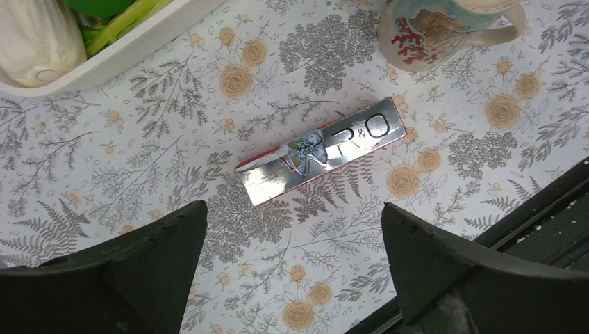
(1) What's the end-to-end length of the toothpaste box? Tell me briefly.
Solution: About 18.4 centimeters, I think.
(2) Across, is the toothpaste box bigger than 10 centimeters? (Y/N)
Solution: N.
(3) Measure the mug near 428,27 to the toothpaste box near 305,158, straight line. Tell me briefly.
Solution: The distance is about 16.7 centimeters.
